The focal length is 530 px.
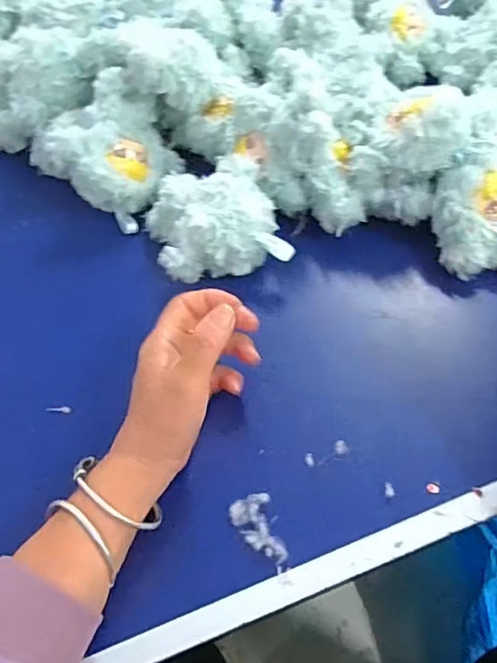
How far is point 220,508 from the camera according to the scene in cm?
37.7

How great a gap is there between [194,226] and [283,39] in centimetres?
27.2

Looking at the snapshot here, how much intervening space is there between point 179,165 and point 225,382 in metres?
0.274

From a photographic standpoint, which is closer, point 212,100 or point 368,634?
point 212,100

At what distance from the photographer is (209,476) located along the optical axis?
0.391 m

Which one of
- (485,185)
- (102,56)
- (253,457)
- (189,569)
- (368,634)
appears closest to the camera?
(189,569)

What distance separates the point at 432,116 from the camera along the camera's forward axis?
43.9 cm

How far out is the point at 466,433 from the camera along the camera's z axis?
1.295 feet

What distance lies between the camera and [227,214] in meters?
0.460

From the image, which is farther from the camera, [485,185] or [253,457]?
[485,185]

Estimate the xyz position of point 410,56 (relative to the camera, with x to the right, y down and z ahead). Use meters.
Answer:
(0.190, -0.321, 0.618)

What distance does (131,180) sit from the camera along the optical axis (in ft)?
1.698

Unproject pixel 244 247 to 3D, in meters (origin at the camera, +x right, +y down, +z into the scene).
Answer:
(-0.003, -0.073, 0.464)

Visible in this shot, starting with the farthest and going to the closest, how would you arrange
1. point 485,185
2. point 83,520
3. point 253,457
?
1. point 485,185
2. point 253,457
3. point 83,520

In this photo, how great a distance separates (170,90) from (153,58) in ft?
0.103

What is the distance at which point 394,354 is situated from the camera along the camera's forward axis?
1.472ft

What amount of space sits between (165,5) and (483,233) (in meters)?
0.437

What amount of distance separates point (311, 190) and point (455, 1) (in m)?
0.405

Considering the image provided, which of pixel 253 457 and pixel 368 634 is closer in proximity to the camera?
pixel 253 457

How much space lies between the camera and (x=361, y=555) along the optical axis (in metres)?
0.355

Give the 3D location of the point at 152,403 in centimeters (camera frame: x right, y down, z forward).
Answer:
(-6.3, 4.7, 34.9)

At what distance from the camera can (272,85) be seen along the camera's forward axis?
21.17 inches

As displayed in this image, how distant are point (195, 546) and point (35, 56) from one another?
48.2 cm
